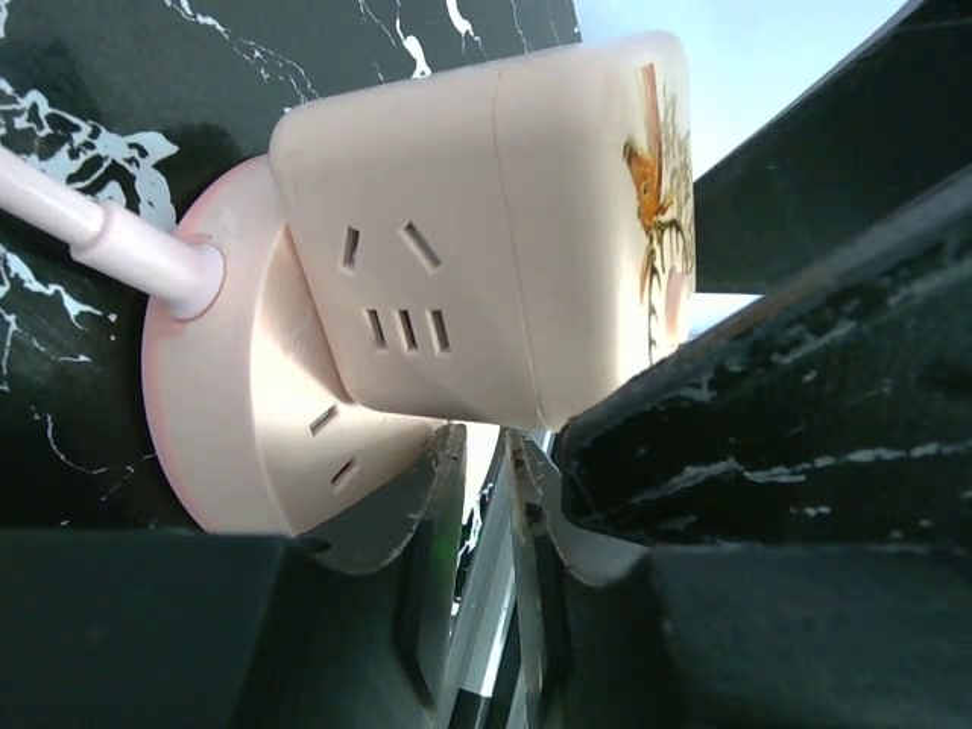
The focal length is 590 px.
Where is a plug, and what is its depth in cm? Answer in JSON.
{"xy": [491, 220], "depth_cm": 8.0}
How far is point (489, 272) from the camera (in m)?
0.084
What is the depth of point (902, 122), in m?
0.111
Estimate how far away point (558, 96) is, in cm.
7.1
